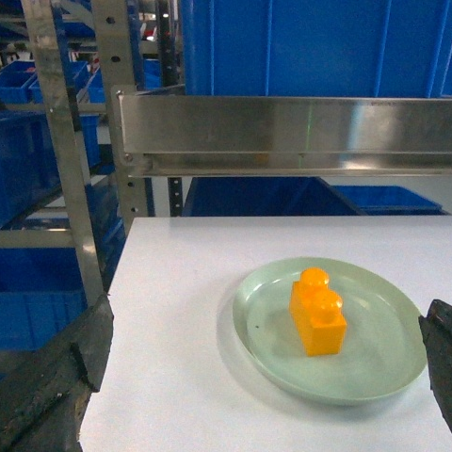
Question: To grab the pale green dish at [380, 358], do I steer left or right?
Answer: Right.

Question: I'd like the distance from the camera to the pale green dish at [380, 358].
Answer: 335 mm or so.

Question: you need to point at the pale green dish at [380, 358] - up or down in your camera picture?
Answer: Down.

